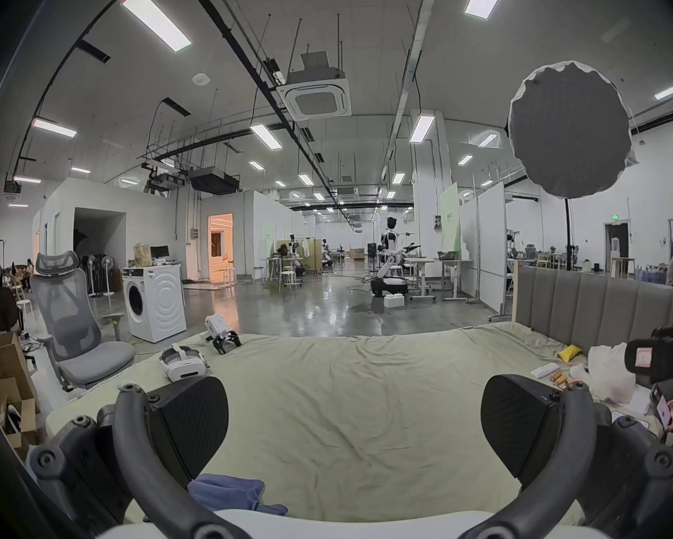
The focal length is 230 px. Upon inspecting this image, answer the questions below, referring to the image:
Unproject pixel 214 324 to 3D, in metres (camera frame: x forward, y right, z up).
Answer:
(1.062, -0.629, -0.280)

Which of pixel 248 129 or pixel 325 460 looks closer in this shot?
pixel 325 460

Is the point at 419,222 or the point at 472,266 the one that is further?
the point at 419,222

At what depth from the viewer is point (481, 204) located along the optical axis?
9.993 feet

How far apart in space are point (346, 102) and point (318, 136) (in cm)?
456.6

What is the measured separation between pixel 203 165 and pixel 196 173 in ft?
3.193

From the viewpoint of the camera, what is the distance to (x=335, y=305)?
4070 mm

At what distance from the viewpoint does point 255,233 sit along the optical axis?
22.604ft

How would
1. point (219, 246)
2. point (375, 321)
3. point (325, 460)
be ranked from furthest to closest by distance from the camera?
point (219, 246)
point (375, 321)
point (325, 460)

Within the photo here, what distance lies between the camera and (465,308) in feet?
10.372

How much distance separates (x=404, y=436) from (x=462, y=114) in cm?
778.1

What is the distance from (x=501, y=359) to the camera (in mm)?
755

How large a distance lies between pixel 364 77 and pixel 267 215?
5.128 m

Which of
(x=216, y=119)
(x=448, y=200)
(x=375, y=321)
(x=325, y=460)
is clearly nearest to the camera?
(x=325, y=460)

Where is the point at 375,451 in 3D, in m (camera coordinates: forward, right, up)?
(0.436, 0.083, -0.440)

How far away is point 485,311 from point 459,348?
2.486m

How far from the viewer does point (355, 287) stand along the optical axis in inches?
220.63

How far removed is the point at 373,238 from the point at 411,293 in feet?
11.069

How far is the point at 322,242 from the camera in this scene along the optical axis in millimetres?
7402

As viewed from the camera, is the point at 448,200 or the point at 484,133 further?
the point at 484,133

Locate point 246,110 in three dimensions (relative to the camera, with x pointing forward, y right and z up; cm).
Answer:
(512.9, -262.4, 439.2)

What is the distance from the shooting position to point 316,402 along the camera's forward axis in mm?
660

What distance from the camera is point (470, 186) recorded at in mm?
6956
